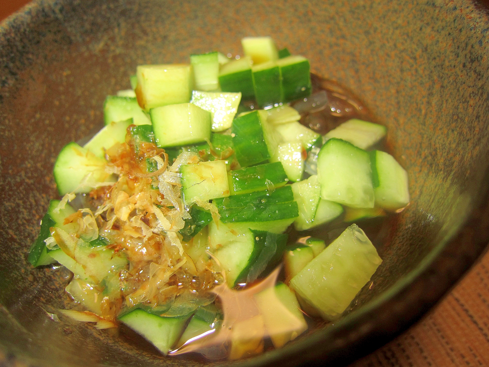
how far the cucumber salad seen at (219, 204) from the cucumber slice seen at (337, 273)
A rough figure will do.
3 cm
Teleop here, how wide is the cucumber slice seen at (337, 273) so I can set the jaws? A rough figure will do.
1 cm
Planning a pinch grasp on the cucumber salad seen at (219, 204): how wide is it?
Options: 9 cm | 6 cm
9 cm
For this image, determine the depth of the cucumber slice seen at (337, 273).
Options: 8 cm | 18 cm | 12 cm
8 cm
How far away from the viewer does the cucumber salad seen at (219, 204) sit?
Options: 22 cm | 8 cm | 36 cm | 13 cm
8 cm
